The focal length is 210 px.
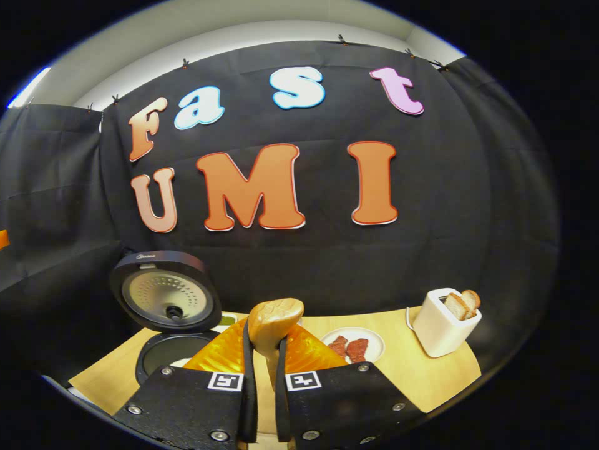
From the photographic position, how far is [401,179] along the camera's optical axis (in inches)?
23.63

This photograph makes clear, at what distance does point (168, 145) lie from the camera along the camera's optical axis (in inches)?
24.50

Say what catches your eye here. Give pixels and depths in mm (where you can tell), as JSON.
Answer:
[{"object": "wooden spoon", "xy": [274, 315], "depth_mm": 104}, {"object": "wooden table", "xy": [397, 369]}, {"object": "rice cooker", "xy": [168, 352], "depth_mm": 303}, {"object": "white plate", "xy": [374, 339], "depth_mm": 483}, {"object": "white toaster", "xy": [442, 324]}]

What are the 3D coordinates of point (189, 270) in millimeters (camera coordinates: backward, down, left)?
(-304, 92, 192)

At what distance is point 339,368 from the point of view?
2.66 inches

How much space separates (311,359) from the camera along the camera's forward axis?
0.083 meters

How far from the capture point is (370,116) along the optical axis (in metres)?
0.567

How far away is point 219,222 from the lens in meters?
0.667

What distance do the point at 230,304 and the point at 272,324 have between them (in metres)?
0.761

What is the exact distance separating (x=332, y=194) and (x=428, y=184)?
37.2 cm

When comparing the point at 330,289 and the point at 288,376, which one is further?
the point at 330,289

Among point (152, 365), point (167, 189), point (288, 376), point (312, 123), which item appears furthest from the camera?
point (167, 189)

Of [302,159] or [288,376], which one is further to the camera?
[302,159]

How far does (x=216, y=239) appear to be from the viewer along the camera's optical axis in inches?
27.13

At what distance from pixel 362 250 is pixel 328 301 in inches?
10.00

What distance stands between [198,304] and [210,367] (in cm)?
34.9

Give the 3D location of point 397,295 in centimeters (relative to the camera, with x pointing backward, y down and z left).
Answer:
(-67.2, 30.2, -40.2)

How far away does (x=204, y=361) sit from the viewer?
69 mm
